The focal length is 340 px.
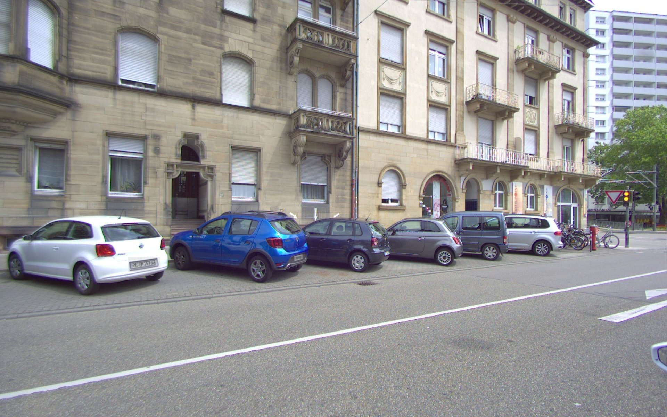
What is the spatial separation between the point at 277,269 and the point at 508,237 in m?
10.4

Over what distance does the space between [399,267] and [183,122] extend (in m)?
9.40

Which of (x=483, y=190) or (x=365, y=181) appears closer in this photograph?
(x=365, y=181)

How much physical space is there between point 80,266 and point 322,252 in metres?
5.79

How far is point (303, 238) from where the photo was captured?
9177mm

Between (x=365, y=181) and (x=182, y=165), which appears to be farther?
(x=365, y=181)

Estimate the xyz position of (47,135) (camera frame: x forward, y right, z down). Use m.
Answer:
(10.89, -9.20, -2.32)

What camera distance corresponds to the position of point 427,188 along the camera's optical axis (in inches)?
911

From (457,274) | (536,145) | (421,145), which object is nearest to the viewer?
(457,274)

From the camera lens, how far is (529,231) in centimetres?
1440

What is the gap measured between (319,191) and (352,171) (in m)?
1.89

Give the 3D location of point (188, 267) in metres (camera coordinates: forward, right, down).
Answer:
(9.36, -4.03, 1.49)

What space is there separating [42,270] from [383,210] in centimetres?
1371

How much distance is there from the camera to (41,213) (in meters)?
10.8

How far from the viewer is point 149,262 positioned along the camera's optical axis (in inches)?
289

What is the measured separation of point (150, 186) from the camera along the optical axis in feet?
40.5

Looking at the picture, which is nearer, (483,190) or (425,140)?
(425,140)

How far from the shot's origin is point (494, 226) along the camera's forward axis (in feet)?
41.7

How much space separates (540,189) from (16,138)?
94.7 ft

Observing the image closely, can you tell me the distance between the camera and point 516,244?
14.6 meters

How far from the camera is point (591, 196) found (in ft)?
236

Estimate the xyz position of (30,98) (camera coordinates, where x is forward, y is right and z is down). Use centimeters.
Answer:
(1012, -905, -321)

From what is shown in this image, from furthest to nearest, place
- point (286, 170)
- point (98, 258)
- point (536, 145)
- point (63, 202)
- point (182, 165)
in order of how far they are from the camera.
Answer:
1. point (536, 145)
2. point (286, 170)
3. point (182, 165)
4. point (63, 202)
5. point (98, 258)
